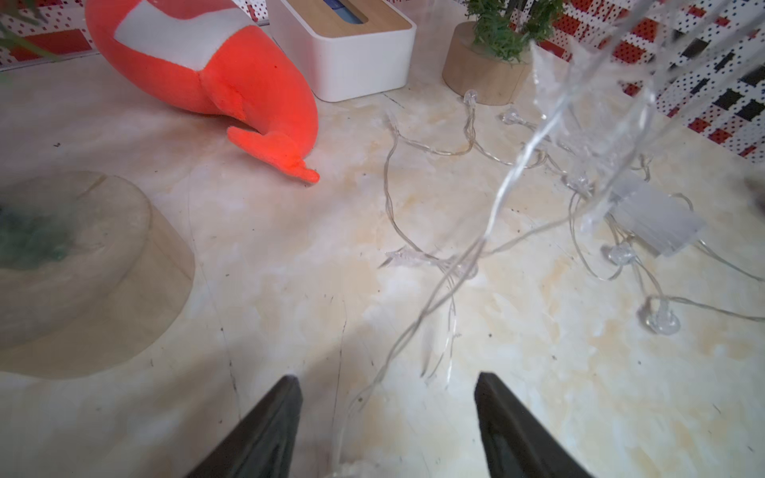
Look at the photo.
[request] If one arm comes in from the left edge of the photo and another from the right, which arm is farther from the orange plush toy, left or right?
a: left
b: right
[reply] b
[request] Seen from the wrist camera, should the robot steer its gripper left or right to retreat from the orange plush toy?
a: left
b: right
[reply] b
